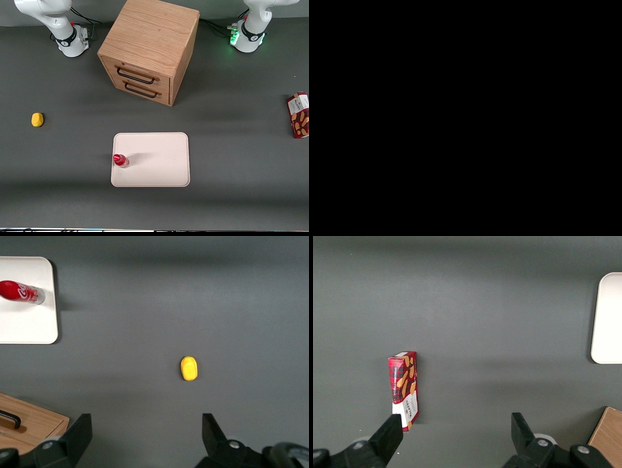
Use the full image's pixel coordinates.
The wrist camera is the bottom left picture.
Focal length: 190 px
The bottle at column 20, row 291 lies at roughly 48 cm from the camera.
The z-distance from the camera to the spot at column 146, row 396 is 64 cm.
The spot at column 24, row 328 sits 60 cm from the camera.
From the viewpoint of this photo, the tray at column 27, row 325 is 60 cm away.
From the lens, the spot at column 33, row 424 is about 57 cm away.
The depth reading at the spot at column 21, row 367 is 63 cm.
